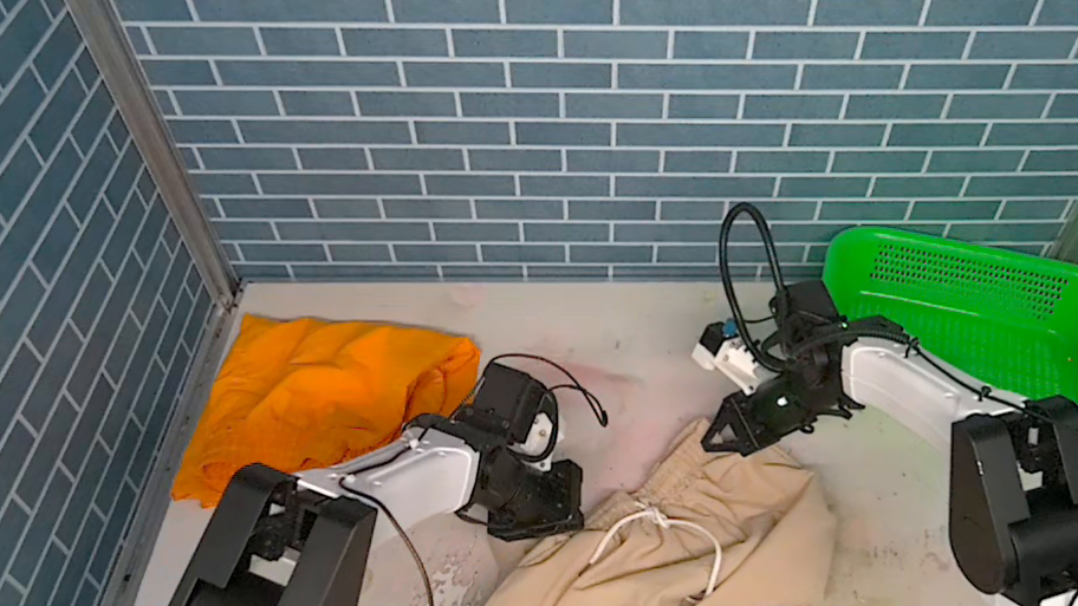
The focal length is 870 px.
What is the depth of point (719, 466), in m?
1.00
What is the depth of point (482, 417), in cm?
80.5
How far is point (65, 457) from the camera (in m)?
0.91
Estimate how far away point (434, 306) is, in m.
1.24
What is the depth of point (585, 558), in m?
0.91
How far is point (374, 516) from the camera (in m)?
0.53
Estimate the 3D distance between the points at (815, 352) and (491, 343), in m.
0.50
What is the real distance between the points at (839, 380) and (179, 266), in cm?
89.2
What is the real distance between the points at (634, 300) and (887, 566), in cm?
49.8
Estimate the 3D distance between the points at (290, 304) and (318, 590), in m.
0.82
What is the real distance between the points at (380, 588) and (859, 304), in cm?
73.9
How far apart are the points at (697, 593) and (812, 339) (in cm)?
28.7
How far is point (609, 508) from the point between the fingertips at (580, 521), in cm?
3.5
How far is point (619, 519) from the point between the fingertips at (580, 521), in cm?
5.2
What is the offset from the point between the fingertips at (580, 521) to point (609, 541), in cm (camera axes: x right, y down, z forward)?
3.1, 1.3, -4.3
